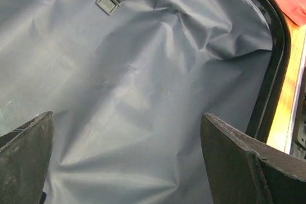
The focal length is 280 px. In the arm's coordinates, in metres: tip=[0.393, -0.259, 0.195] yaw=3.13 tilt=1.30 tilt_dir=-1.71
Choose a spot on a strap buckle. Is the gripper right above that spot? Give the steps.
Strap buckle: pixel (107, 1)
Where the gripper would land: (60, 154)
Error right in the image ≈ 0.044 m
Error up in the image ≈ 0.209 m
Image right, in the arm's axes = (cos(yaw), sin(yaw)) = (cos(3.13), sin(3.13)) = (-1.000, 0.012)
Image up, in the arm's axes = (-sin(yaw), cos(yaw)) = (-0.012, -1.000)
Move = error right × image right + error up × image up = 0.044 × (-1.000, 0.012) + 0.209 × (-0.012, -1.000) = (-0.047, -0.208) m
Target = tip + move = (0.393, -0.259) + (-0.047, -0.208) = (0.346, -0.467) m
Length of the move = √((-0.047)² + (-0.208)²) = 0.213 m
Lined up (within 0.02 m)? 0.213 ≥ 0.02, so no
